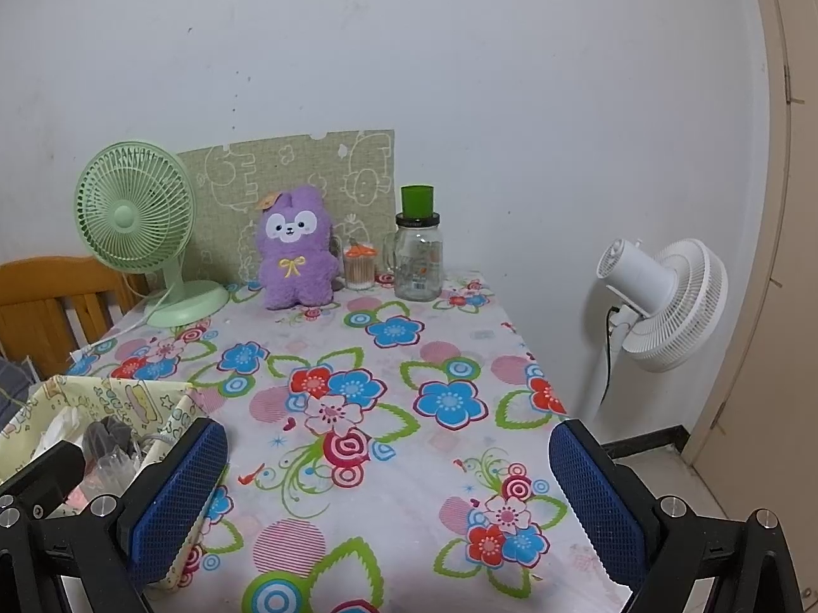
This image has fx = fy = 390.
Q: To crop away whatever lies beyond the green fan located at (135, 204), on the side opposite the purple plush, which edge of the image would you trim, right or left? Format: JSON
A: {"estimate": "left"}
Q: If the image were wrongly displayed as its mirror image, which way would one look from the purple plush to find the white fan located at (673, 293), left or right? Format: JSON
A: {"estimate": "left"}
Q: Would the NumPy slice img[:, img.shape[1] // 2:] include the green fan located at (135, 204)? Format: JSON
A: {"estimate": "no"}
